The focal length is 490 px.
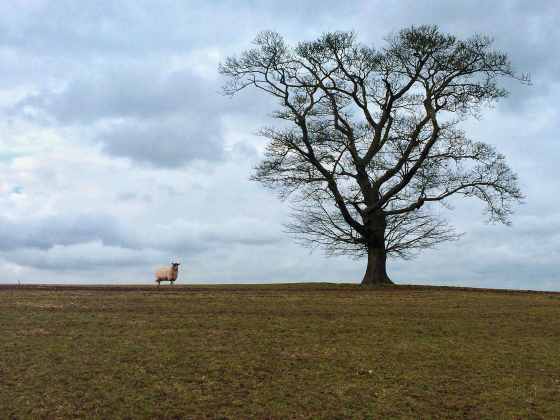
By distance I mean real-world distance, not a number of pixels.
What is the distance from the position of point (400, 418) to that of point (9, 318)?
432 inches

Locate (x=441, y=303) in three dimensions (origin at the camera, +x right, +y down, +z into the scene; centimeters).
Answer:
(601, 347, 1836)

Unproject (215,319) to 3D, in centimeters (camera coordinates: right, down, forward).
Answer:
(-188, 317, 1430)

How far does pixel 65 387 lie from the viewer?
9867 millimetres

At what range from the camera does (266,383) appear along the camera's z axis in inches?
405

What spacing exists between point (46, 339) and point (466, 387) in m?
9.93

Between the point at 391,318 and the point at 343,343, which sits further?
the point at 391,318

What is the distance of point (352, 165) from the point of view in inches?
969

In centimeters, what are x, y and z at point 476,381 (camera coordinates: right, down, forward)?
(432, 378, 1084)

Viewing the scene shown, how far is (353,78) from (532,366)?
1706 centimetres

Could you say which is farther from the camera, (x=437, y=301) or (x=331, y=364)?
(x=437, y=301)

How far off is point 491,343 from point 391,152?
1286 cm

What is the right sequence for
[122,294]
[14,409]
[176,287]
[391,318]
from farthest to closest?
[176,287] → [122,294] → [391,318] → [14,409]

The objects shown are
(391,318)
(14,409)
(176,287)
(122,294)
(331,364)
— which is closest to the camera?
(14,409)

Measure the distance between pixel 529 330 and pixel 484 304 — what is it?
3.52 meters

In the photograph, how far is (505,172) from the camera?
2317cm

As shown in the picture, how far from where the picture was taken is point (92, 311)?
15.0m

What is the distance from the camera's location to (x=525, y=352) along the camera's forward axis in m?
12.7

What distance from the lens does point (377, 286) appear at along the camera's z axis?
22.9 m

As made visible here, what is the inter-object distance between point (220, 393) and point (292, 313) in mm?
5802

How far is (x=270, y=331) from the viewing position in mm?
13203

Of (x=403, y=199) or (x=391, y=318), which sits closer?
(x=391, y=318)

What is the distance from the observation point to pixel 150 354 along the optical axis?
37.6 ft
